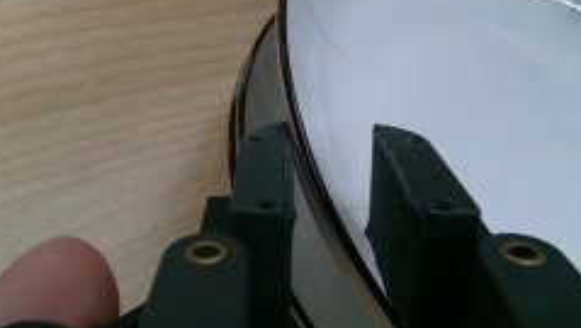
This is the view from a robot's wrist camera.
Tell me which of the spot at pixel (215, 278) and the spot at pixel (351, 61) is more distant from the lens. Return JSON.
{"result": "spot at pixel (351, 61)"}
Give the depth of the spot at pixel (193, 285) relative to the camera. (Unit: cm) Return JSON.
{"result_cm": 6.5}
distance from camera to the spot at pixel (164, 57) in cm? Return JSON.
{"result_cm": 18.9}
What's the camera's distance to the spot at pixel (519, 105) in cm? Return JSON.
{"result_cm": 18.7}
